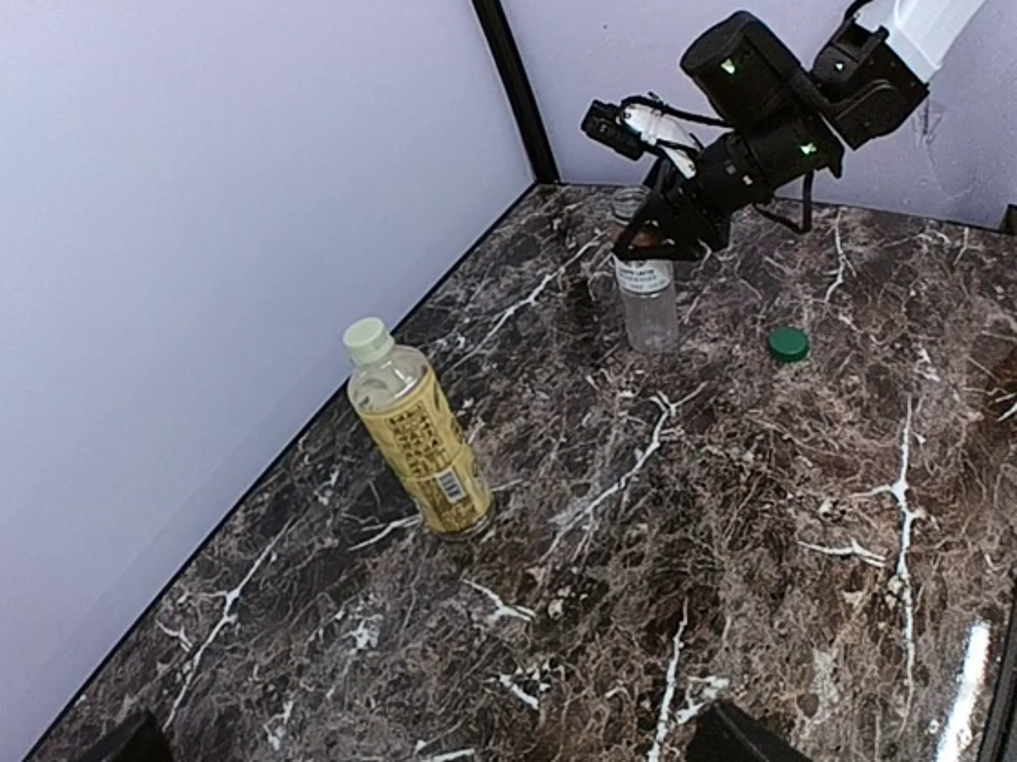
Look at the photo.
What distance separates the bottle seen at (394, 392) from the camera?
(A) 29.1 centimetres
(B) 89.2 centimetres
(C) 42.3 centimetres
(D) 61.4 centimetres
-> C
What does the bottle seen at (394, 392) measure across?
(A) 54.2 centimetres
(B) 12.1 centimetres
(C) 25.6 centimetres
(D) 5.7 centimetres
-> D
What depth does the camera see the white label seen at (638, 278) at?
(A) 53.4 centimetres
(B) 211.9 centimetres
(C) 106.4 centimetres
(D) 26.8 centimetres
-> A
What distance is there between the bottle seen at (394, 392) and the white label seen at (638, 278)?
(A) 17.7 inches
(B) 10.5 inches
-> B
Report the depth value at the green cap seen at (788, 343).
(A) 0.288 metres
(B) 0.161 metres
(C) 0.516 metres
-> C
